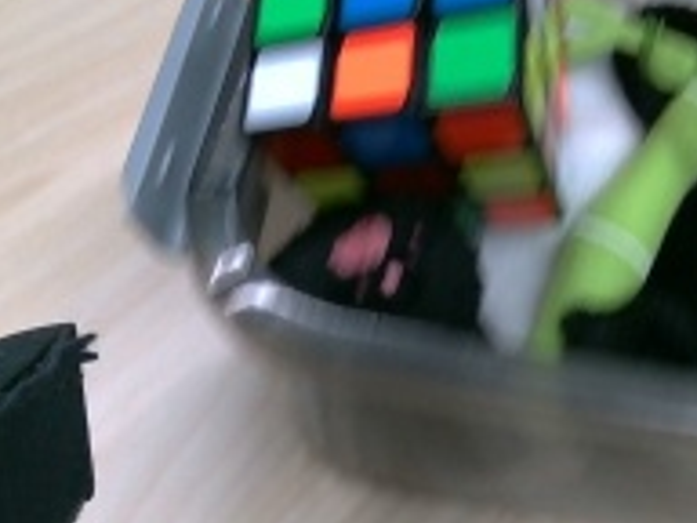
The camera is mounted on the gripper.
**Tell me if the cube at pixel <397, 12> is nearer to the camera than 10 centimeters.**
no

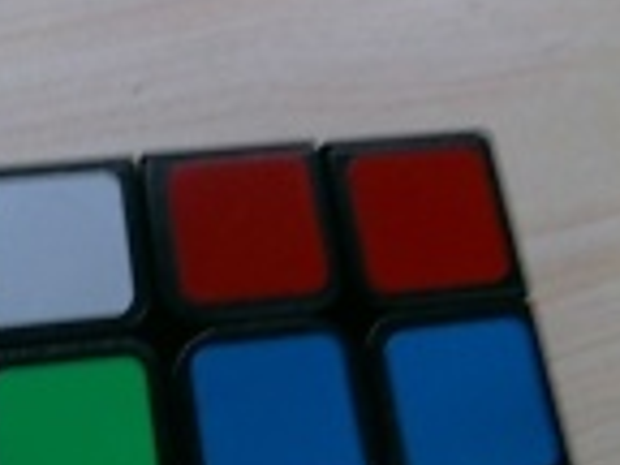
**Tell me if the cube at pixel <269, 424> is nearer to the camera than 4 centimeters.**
no

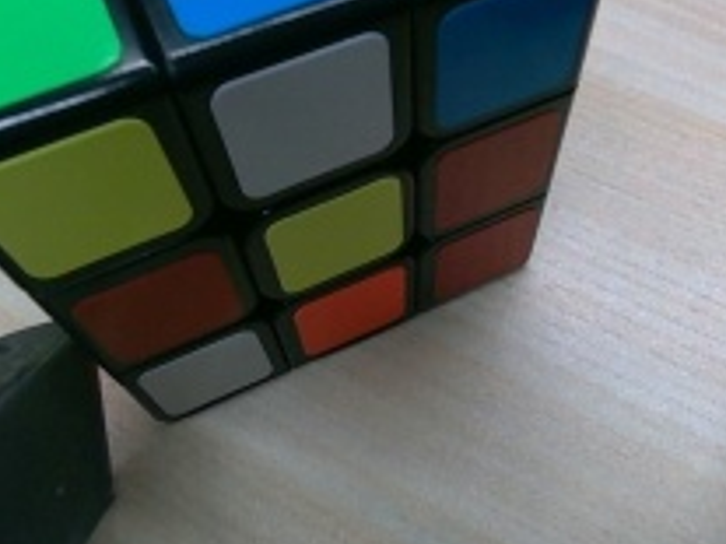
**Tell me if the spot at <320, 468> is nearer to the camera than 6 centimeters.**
no

